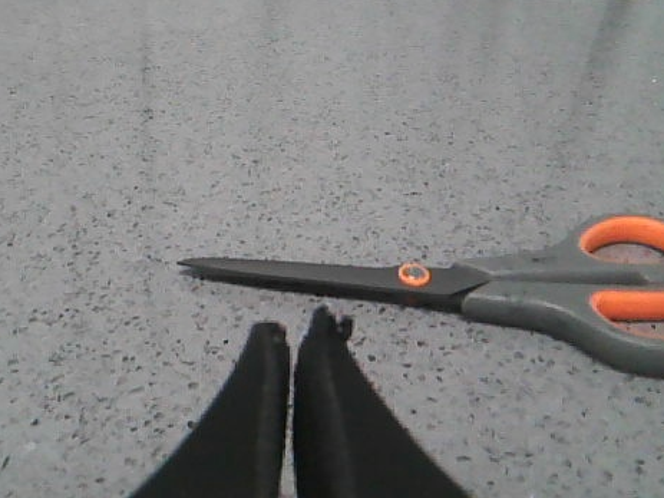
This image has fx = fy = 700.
The arm's lateral step to align the jaws with the scissors @ [509, 283] is 7.3 centimeters right.
